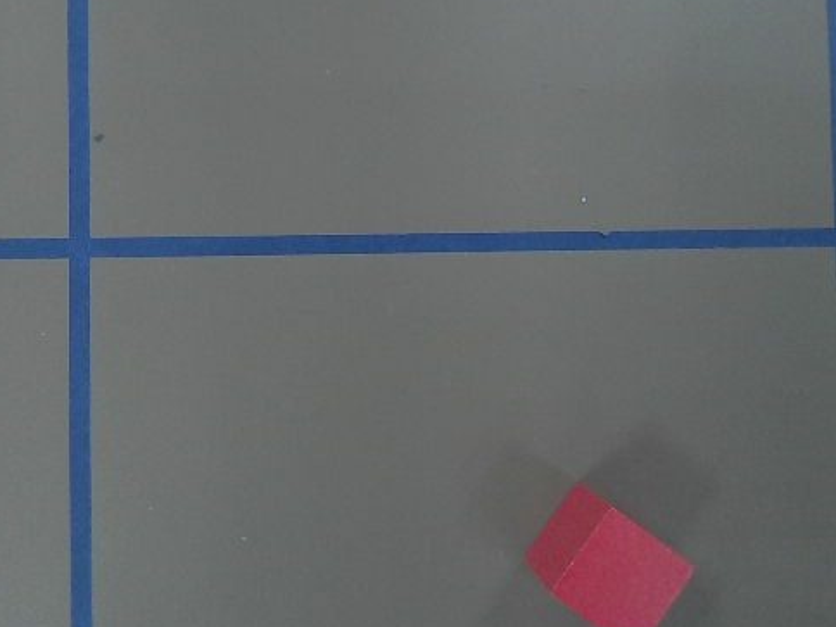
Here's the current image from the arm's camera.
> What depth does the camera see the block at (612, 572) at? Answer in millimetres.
roughly 370 mm
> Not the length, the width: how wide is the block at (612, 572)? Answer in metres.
roughly 0.048 m
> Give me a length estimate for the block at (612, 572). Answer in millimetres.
roughly 69 mm
